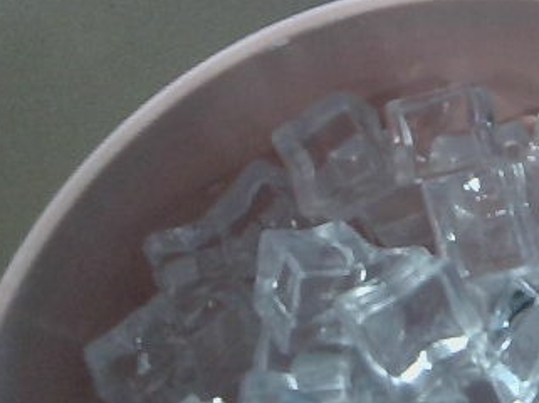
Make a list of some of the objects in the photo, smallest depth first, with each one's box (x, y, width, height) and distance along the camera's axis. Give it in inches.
clear plastic cube: [336, 250, 148, 150], 6.7 in
clear plastic cube: [255, 222, 114, 131], 6.9 in
clear plastic cube: [385, 87, 109, 96], 7.3 in
clear plastic cube: [272, 94, 123, 126], 7.5 in

